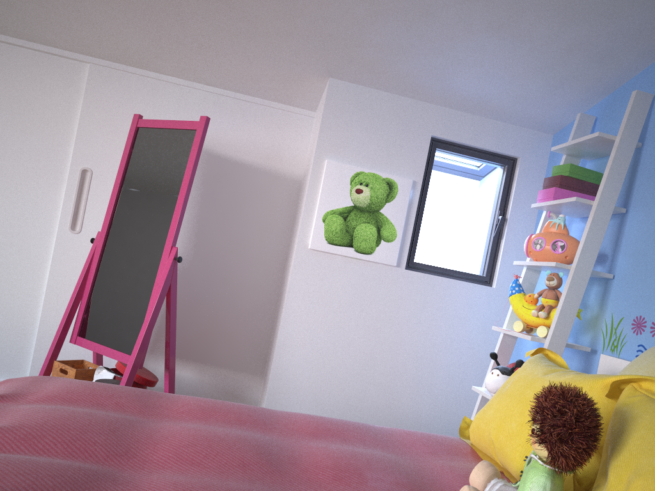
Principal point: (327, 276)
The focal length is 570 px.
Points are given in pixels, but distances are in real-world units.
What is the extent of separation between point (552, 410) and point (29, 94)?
2.90 m

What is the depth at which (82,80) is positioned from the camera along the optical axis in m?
2.93

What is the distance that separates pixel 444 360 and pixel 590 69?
1.50m

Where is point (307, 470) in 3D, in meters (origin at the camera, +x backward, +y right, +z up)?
(-1.27, -0.04, -0.44)

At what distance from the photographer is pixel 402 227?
2.83 m

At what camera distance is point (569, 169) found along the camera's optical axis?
2412 mm

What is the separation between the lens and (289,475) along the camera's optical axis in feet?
4.03

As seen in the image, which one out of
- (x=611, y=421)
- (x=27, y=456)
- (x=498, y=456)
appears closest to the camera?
(x=27, y=456)

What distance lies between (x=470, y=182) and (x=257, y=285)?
1.26 metres

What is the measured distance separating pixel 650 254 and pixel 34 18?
2.86 meters

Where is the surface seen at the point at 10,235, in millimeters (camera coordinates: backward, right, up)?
(-2904, -1625, 211)

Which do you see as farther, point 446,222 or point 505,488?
point 446,222

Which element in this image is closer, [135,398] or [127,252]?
[135,398]

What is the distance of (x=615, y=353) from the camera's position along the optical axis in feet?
7.18

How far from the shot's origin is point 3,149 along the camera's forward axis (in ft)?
9.46

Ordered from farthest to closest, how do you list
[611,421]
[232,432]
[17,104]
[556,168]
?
[17,104] > [556,168] > [232,432] > [611,421]

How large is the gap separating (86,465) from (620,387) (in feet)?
3.87

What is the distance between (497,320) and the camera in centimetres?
295

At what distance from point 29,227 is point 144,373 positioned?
1.02 m

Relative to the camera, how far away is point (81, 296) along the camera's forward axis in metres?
2.68

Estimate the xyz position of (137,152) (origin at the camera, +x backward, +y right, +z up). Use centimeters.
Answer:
(-270, -91, 59)

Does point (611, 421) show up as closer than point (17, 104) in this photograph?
Yes

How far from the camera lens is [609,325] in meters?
2.25
